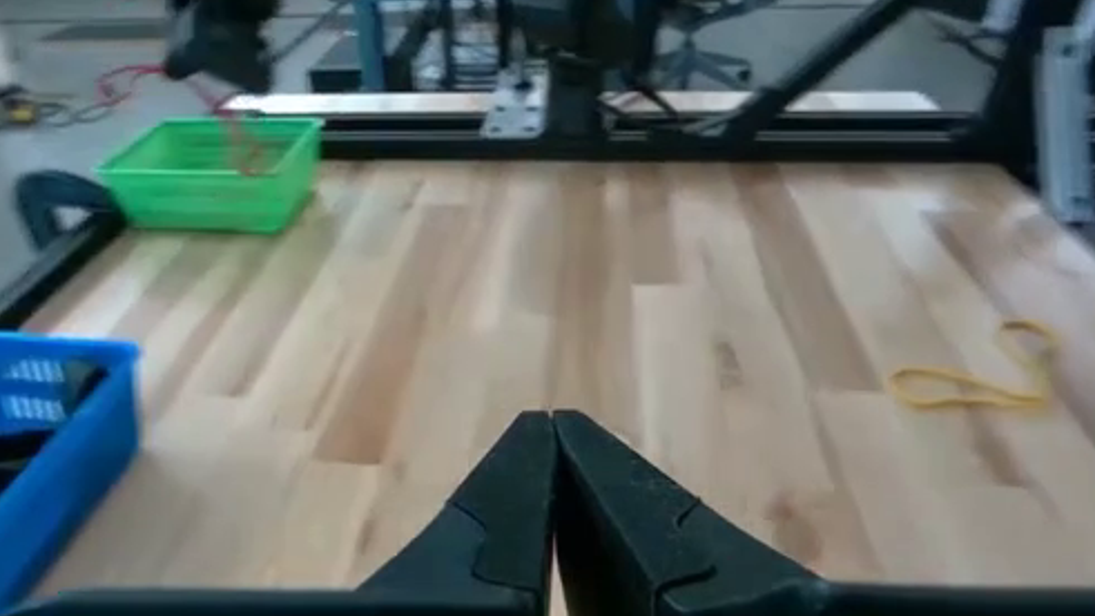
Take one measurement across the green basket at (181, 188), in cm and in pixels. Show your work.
Physical span ≈ 16.1 cm
Edge pixels: (101, 176), (315, 176)
Apparent span = 315 − 101 = 214 px
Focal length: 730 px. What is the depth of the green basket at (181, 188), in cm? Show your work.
Distance = focal length × physical span ÷ apparent span = 730 × 16.1 ÷ 214 = 54.9 cm
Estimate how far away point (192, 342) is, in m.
0.459
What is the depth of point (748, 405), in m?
0.389
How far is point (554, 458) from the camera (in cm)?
8.7
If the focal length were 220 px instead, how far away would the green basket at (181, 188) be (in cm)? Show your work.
Distance = focal length × physical span ÷ apparent span = 220 × 16.1 ÷ 214 = 16.6 cm
